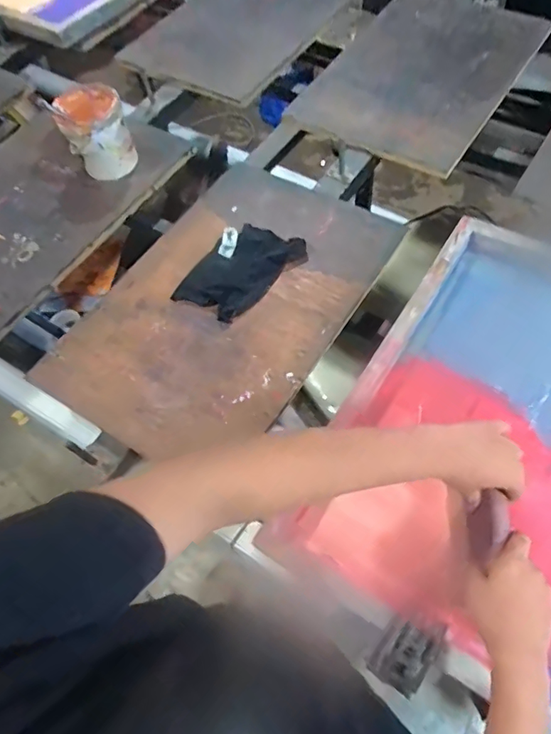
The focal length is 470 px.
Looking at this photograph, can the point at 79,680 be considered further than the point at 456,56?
No

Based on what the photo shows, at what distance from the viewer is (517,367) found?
2.332 feet

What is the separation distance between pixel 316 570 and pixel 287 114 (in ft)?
3.267

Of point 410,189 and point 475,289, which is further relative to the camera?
point 410,189

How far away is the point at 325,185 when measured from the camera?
1002 mm

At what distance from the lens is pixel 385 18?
1258 millimetres

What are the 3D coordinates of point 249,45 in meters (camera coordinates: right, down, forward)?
(-0.059, -0.816, 1.288)

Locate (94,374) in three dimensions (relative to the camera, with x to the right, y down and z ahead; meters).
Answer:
(-0.292, 0.015, 0.799)

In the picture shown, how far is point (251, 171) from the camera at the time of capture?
100.6cm

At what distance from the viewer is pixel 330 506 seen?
0.647 meters

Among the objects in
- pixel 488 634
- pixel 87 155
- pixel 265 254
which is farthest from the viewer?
pixel 87 155

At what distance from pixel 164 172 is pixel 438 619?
0.993 meters

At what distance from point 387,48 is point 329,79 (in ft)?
0.524

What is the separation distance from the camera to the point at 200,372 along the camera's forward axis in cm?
77.1

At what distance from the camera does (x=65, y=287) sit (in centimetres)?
179.6

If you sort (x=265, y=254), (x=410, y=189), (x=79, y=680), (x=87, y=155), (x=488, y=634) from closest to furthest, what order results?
(x=79, y=680)
(x=488, y=634)
(x=265, y=254)
(x=87, y=155)
(x=410, y=189)

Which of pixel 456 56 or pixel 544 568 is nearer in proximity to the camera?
pixel 544 568

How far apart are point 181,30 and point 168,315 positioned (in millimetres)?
941

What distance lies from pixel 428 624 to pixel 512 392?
0.362m

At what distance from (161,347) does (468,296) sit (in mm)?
525

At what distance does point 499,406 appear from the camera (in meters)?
0.674

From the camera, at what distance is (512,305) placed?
0.770 m

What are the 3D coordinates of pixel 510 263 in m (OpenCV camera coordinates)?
(0.405, -0.176, 0.802)
